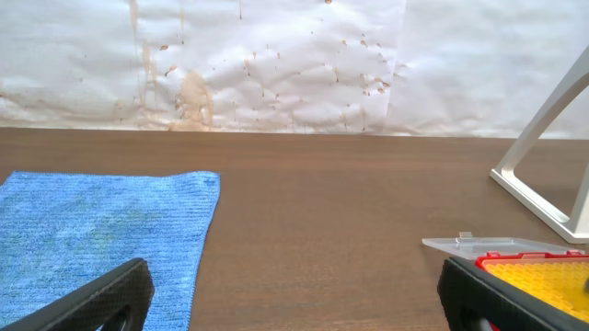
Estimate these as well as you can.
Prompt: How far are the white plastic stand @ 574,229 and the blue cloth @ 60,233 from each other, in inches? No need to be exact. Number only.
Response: 25

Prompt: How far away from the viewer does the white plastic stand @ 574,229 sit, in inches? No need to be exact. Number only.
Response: 15

